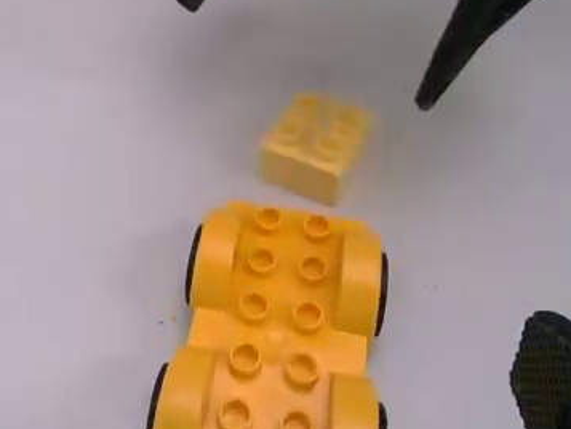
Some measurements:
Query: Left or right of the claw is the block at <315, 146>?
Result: Right.
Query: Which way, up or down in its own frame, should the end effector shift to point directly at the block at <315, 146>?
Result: Shift down.
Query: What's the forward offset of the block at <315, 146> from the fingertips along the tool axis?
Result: About 0.139 m, forward only.
